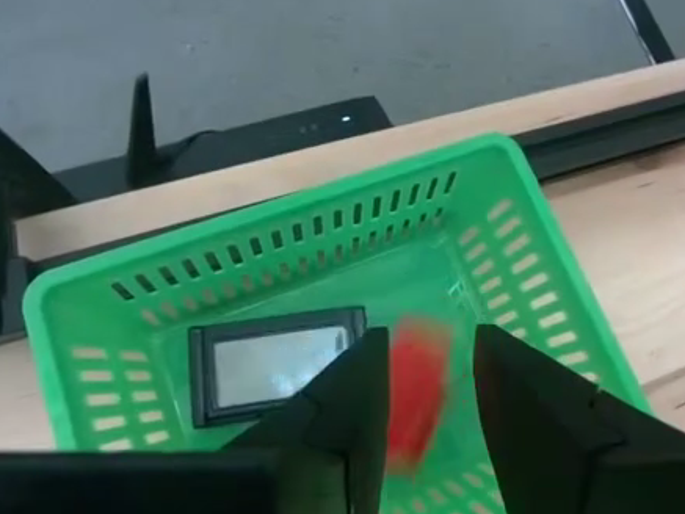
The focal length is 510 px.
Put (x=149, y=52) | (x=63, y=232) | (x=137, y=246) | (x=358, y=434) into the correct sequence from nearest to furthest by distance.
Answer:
(x=358, y=434) < (x=137, y=246) < (x=63, y=232) < (x=149, y=52)

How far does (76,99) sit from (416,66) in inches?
30.28

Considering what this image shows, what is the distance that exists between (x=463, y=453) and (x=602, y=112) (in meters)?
0.159

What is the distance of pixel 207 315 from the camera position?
0.194m

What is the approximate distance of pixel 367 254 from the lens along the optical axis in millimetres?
204

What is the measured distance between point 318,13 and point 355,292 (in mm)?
1217

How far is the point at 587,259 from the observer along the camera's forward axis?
215 millimetres

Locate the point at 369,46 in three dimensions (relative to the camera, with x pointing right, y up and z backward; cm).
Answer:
(6.7, 51.2, -123.3)

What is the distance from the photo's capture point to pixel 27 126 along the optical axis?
1.139m

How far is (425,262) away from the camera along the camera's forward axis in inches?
8.15

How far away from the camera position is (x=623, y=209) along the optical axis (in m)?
0.223

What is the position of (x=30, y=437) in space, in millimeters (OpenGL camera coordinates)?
(-108, -63, -186)

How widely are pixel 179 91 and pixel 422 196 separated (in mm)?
1128

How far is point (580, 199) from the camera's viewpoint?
223 mm

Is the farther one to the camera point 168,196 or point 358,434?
point 168,196

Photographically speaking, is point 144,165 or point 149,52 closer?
point 144,165

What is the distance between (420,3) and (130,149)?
3.259 ft

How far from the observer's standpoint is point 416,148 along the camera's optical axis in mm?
224

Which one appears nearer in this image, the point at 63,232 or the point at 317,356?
the point at 317,356

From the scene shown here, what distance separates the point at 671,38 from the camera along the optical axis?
128.4cm

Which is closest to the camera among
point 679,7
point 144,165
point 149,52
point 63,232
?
point 63,232

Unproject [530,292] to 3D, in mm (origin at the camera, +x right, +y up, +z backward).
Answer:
(65, -12, -171)

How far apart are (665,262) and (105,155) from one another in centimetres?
113.8
